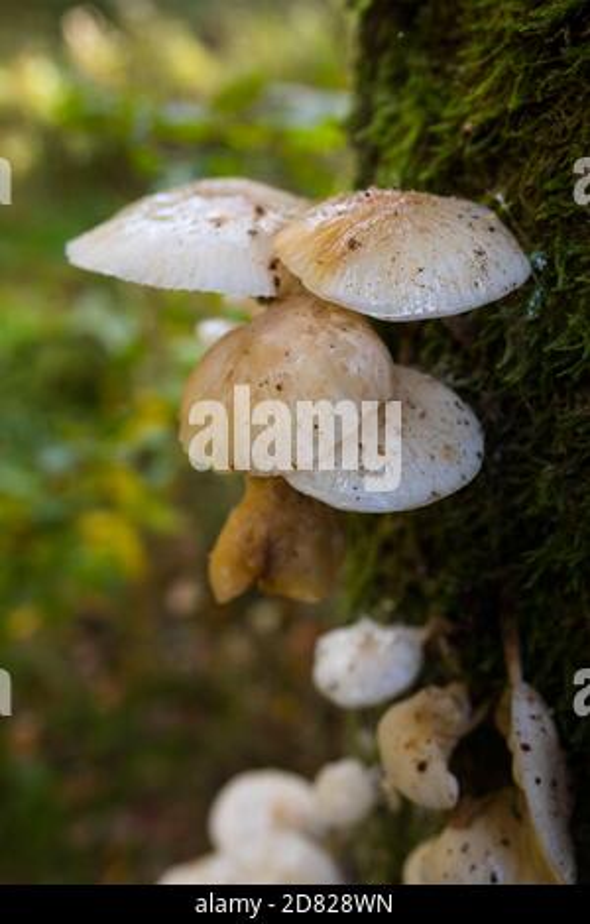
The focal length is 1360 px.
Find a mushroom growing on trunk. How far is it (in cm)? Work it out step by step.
Pixel: (278, 545)
Edges: (209, 559), (343, 533)
Span in the image = √((343 − 209)² + (559 − 533)²) = 136 px
True span ≈ 3.5 cm
Depth = focal length × true span ÷ span in the image = 1360 × 3.5 ÷ 136 = 35.0 cm
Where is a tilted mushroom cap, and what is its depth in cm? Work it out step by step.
Pixel: (404, 254)
Edges: (276, 244), (530, 266)
Span in the image = √((530 − 276)² + (266 − 244)²) = 255 px
True span ≈ 5.6 cm
Depth = focal length × true span ÷ span in the image = 1360 × 5.6 ÷ 255 = 29.9 cm
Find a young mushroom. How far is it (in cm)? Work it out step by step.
Pixel: (539, 767)
Edges: (506, 626), (567, 883)
Span in the image = √((567 − 506)² + (883 − 626)²) = 264 px
True span ≈ 6.2 cm
Depth = focal length × true span ÷ span in the image = 1360 × 6.2 ÷ 264 = 31.9 cm
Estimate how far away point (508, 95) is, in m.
0.330
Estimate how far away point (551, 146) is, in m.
0.321
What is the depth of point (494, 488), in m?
0.341
